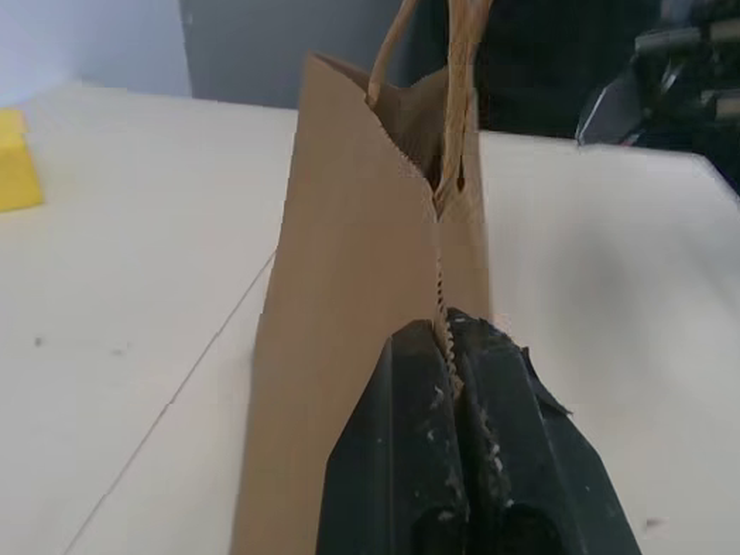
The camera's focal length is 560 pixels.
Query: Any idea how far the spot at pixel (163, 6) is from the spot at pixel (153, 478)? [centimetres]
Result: About 79.5 cm apart.
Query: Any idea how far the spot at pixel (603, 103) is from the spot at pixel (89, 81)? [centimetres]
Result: About 71.5 cm apart.
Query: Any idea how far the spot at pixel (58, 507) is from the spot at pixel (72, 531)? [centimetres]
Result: About 1.4 cm apart.
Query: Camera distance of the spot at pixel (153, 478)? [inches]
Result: Looks like 9.4 in.
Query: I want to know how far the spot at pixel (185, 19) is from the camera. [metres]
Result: Looks like 0.878 m.
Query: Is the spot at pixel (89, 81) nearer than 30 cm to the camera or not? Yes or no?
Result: no
